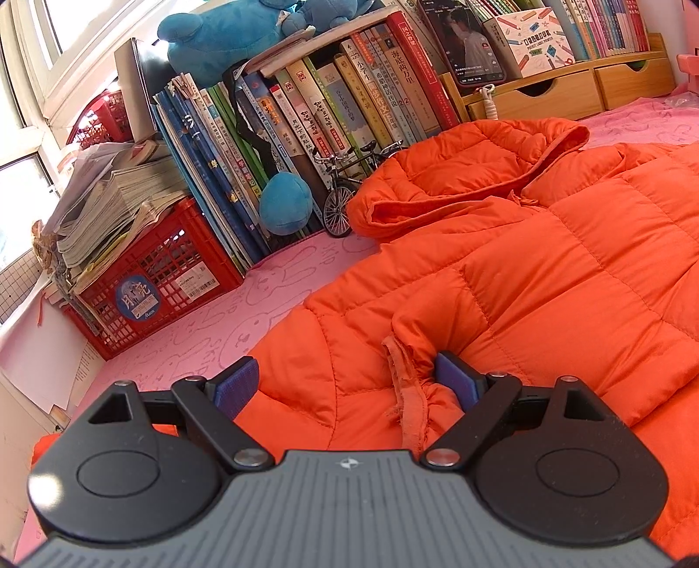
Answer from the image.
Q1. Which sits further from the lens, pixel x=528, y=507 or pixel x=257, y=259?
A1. pixel x=257, y=259

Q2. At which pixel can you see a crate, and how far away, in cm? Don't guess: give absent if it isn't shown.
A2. x=166, y=279, 42 cm

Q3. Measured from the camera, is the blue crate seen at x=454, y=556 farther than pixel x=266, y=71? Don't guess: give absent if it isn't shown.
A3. absent

